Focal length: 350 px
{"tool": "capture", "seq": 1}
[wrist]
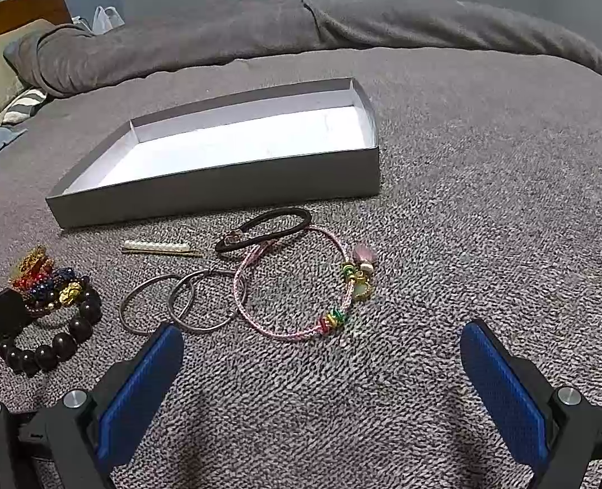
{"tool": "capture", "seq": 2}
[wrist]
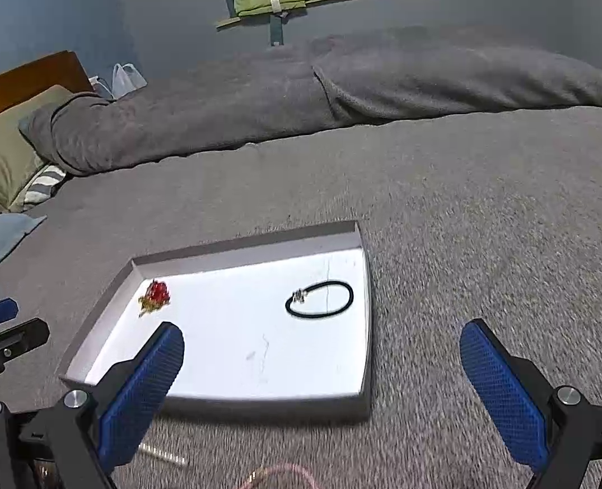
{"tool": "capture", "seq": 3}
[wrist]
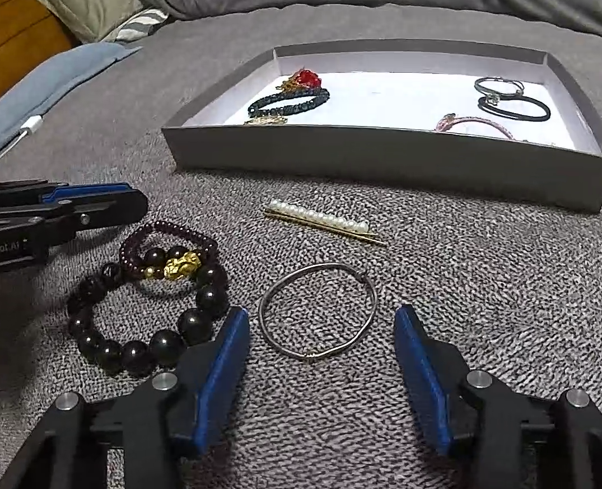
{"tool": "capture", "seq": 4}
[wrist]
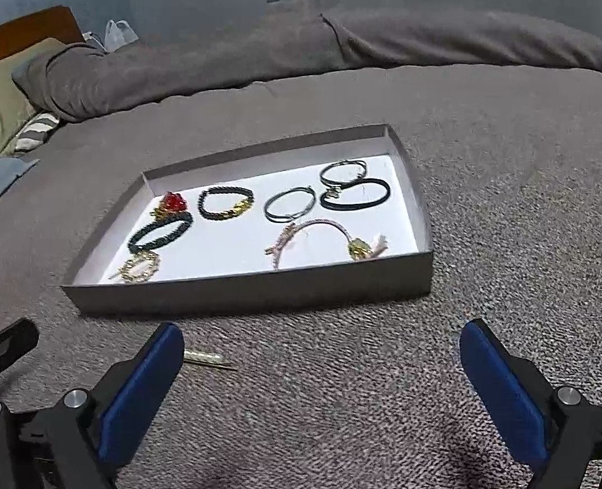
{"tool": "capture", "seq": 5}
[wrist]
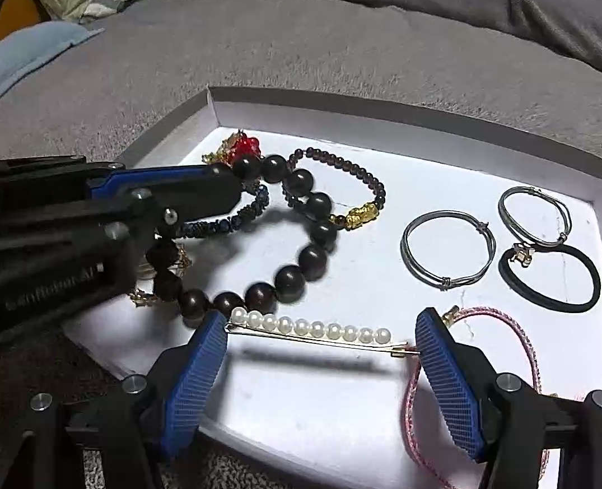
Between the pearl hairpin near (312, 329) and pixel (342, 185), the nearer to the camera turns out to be the pearl hairpin near (312, 329).
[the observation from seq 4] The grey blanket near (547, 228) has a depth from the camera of 21.4 cm.
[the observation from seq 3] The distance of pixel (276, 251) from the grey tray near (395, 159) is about 7.7 cm.
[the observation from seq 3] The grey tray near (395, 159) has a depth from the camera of 17.0 cm.
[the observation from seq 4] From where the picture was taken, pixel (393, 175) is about 30.8 cm away.
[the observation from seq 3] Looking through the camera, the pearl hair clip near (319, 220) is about 17.2 cm away.
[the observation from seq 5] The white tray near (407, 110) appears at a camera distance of 18.7 cm.
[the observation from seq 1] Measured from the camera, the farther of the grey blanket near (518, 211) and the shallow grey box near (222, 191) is the shallow grey box.
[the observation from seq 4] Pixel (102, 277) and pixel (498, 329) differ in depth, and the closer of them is pixel (498, 329).
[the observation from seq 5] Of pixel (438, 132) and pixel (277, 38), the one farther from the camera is pixel (277, 38).
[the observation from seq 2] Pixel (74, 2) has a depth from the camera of 135.8 cm.
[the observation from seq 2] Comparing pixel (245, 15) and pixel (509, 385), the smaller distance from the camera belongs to pixel (509, 385).
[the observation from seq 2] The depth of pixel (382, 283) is 30.2 cm.
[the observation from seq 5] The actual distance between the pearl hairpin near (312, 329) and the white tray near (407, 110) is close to 14.3 cm.
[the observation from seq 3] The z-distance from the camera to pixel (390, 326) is 12.6 cm.
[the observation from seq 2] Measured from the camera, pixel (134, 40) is 194.2 cm away.
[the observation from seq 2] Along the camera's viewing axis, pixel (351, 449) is 18.6 cm out.
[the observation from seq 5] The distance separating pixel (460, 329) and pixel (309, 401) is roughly 6.9 cm.
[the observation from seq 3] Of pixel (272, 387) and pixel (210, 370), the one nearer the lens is pixel (210, 370).
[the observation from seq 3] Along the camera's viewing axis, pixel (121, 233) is 20.2 cm out.
